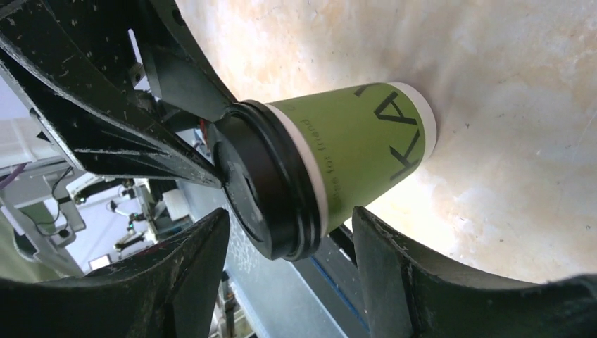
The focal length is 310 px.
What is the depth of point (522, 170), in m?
0.16
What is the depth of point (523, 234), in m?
0.17
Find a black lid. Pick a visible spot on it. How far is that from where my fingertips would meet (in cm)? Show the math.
Where the fingertips would meet: pixel (290, 213), depth ≈ 14.9 cm
Black lid: pixel (268, 189), depth ≈ 12.9 cm
Forward = object depth − fingertip depth = 12.9 − 14.9 = -2.0 cm
Right of the fingertips ≈ -0.9 cm
Down from the fingertips ≈ -1.3 cm
Total distance = √(forward² + right² + down²) = √((-2.0)² + (-0.9)² + (-1.3)²) = 2.5 cm
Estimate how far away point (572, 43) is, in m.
0.13
